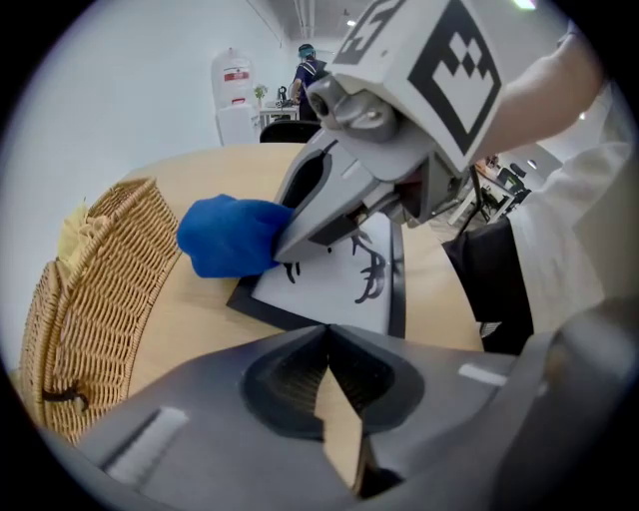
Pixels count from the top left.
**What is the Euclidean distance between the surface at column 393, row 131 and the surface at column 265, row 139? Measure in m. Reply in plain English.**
The straight-line distance between the surface at column 393, row 131 and the surface at column 265, row 139 is 0.844 m.

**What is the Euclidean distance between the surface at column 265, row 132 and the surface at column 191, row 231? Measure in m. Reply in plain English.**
The straight-line distance between the surface at column 265, row 132 and the surface at column 191, row 231 is 0.788 m.

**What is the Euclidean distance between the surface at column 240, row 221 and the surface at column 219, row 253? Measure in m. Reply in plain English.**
The straight-line distance between the surface at column 240, row 221 and the surface at column 219, row 253 is 0.034 m.

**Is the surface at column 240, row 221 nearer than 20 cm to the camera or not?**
yes

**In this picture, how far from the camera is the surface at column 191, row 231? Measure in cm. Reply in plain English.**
Seen from the camera, the surface at column 191, row 231 lies at a depth of 10.2 cm.

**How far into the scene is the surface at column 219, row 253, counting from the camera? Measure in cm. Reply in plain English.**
The camera sees the surface at column 219, row 253 at a depth of 11.2 cm.

